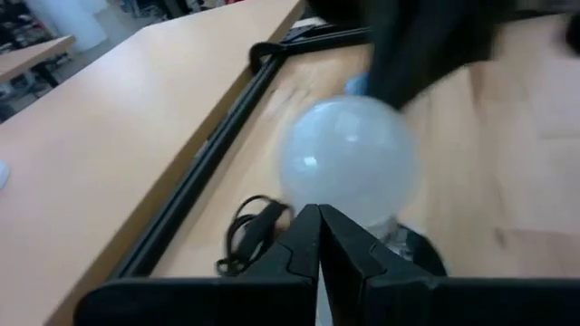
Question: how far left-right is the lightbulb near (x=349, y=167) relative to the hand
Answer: 0.5 in right.

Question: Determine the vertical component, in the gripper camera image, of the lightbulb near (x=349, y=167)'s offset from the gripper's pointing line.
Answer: 0.5 in up.

